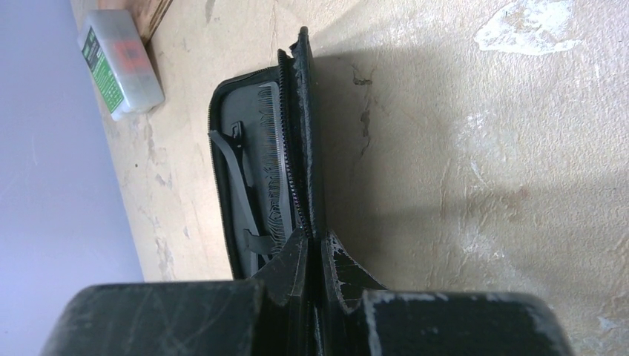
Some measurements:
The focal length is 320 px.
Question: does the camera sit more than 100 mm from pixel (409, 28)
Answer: Yes.

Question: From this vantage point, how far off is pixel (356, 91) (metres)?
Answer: 0.177 m.

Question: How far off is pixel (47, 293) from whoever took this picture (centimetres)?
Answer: 59.8 cm.

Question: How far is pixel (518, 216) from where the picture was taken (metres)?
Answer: 0.130 m.

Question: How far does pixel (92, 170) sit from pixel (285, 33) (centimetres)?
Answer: 65.0 cm.

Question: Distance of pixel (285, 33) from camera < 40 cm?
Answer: Yes.

